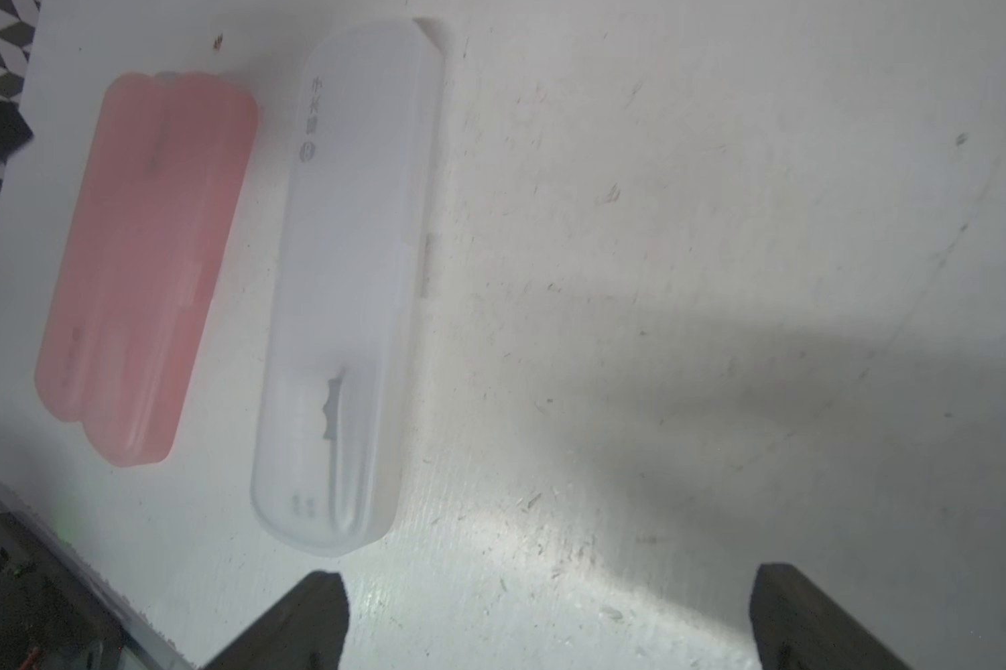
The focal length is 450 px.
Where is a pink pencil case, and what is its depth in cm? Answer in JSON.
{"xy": [175, 122], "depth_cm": 26.1}
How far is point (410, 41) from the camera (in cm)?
19.7
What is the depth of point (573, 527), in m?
0.150
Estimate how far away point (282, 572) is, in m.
0.204
